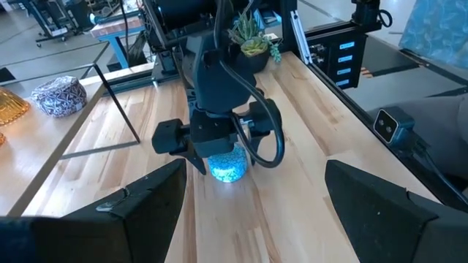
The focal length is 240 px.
### Say whether the blue holder at pixel (x=228, y=164) is less than 50 cm from the pincer tips. Return JSON.
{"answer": true}

### Say whether the amber holder at pixel (x=15, y=106) is less than 30 cm from the pincer tips. Return JSON.
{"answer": false}

